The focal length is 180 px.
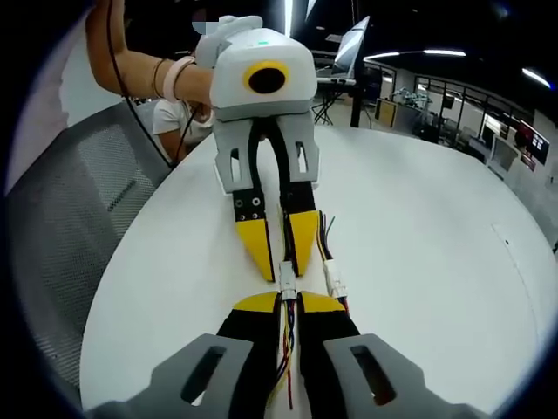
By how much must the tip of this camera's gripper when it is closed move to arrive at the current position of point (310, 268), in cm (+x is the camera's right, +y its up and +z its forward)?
(0.9, 1.0, 1.7)

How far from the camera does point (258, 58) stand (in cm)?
7.6

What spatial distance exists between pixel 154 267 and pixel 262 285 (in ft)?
0.35

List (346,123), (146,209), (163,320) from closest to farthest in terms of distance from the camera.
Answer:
(163,320) < (146,209) < (346,123)

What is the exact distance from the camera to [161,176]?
26.7cm

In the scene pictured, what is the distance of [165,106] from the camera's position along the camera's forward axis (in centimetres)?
49.2

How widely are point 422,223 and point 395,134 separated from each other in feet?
1.58

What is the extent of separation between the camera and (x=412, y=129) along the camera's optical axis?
3.78 m

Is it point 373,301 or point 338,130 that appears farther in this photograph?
point 338,130

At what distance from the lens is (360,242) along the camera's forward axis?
0.16 m

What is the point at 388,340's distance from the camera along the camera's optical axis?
92 millimetres

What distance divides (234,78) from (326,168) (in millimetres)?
216

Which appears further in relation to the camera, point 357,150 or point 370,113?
point 370,113

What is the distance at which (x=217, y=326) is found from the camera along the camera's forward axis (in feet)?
0.34

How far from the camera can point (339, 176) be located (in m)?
0.26

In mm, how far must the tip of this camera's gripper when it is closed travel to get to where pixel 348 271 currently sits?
43

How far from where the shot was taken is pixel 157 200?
0.22 m

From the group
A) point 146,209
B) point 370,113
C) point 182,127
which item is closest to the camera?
point 146,209

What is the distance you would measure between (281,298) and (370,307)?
0.222ft

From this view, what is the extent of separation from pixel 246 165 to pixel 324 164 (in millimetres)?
190

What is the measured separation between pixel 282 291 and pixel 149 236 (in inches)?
6.39

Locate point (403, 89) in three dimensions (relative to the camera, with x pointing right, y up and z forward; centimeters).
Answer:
(341.3, 359.1, 361.5)

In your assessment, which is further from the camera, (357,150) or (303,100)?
(357,150)

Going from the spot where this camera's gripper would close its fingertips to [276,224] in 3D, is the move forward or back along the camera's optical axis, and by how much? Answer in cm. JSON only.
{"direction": "forward", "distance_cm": 5.6}

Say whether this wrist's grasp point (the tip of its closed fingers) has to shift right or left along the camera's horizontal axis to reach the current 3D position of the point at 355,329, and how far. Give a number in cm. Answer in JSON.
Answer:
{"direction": "right", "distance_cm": 1.9}

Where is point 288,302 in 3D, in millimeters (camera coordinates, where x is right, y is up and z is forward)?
(2, -63, 119)

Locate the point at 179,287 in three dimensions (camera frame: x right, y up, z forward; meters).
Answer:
(-0.089, -0.062, 0.125)
